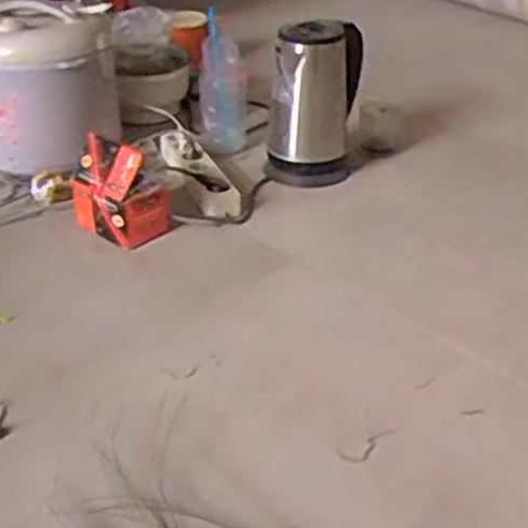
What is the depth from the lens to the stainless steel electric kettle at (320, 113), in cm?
142.8
